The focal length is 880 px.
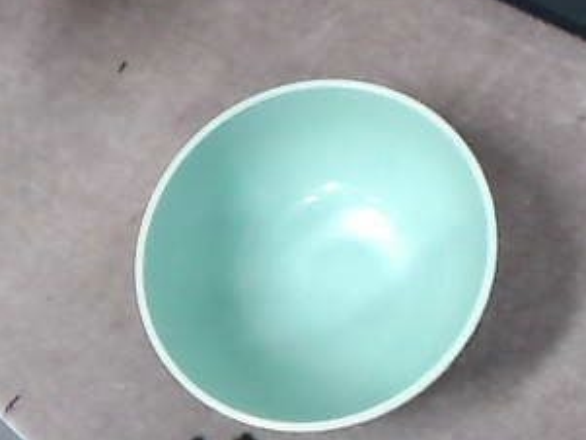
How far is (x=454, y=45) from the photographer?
0.360 m

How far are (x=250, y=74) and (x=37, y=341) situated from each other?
5.74 inches

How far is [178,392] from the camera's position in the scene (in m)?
0.339

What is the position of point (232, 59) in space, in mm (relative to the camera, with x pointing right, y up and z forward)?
(-27, 70, 386)

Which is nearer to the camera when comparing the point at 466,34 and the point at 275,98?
the point at 275,98

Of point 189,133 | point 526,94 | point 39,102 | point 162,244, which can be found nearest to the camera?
point 162,244

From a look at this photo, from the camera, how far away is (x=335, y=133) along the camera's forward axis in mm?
326

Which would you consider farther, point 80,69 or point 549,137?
point 80,69

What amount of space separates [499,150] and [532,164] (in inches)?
0.52

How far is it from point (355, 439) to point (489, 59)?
156mm

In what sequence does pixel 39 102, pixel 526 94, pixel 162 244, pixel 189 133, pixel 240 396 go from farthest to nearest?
pixel 39 102
pixel 189 133
pixel 526 94
pixel 162 244
pixel 240 396

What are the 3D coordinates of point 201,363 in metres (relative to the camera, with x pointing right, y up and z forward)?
(-0.032, -0.051, 0.306)

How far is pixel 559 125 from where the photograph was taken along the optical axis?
0.336 metres

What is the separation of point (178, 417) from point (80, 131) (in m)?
0.141

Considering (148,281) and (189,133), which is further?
(189,133)

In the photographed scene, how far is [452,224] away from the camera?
0.312 m

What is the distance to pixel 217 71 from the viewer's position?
15.19 inches

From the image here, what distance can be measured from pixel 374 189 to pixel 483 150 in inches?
1.72

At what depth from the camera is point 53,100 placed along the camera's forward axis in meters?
0.404

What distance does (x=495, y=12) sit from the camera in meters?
0.360

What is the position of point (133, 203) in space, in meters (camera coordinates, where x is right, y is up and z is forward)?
(-0.069, 0.007, 0.374)

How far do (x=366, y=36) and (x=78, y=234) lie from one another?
148 mm

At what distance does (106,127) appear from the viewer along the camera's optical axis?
1.284 feet
